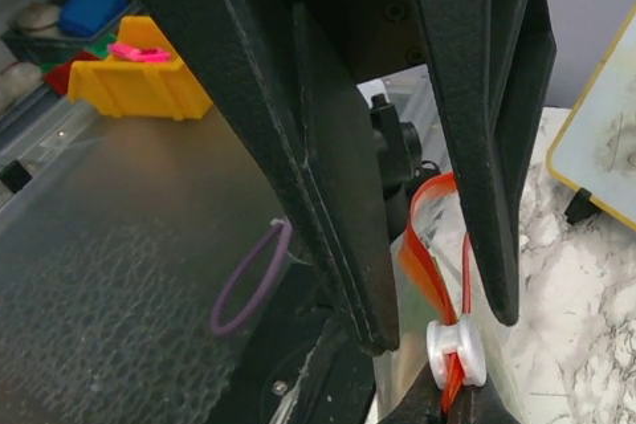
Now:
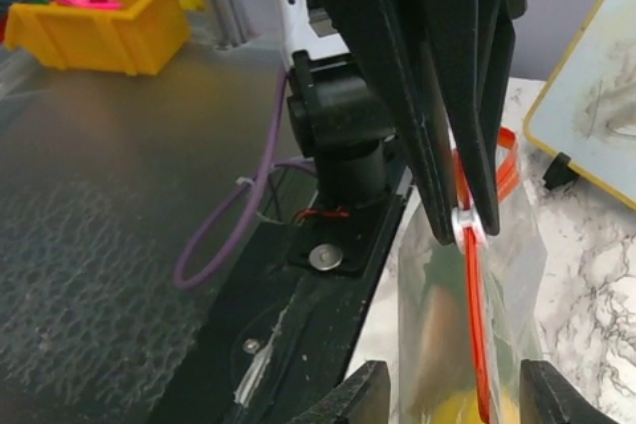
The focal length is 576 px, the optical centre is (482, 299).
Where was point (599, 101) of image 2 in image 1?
[620, 135]
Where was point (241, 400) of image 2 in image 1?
out of view
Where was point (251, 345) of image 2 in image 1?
[279, 386]
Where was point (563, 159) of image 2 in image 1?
[585, 194]
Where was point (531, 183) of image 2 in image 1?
[554, 217]
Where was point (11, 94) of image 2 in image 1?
[73, 143]
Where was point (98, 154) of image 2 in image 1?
[147, 198]
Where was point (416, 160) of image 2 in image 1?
moved
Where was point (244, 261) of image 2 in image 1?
[275, 303]
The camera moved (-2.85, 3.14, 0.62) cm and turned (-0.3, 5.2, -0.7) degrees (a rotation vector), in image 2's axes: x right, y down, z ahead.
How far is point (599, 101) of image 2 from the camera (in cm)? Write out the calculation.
Same point in image 1: (620, 135)
Lens distortion: small
Corrected for the turn = (620, 135) rotated by (0.3, -5.2, 0.7) degrees = (568, 136)
Parallax in y = 136 - 101 = 35 px
Pixels from centre = 136 - 299 = -163 px
Depth = (focal length * move down - pixels from centre * move ahead) / parallax = (576 * 3.14 - (-163) * 0.62) / 35 = (1808.64 - (-101.06)) / 35 = 1909.7 / 35 = 54.6 cm
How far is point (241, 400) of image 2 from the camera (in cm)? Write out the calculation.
Same point in image 1: out of view, so can't triangulate
Depth by eye ≈ 41.8 cm
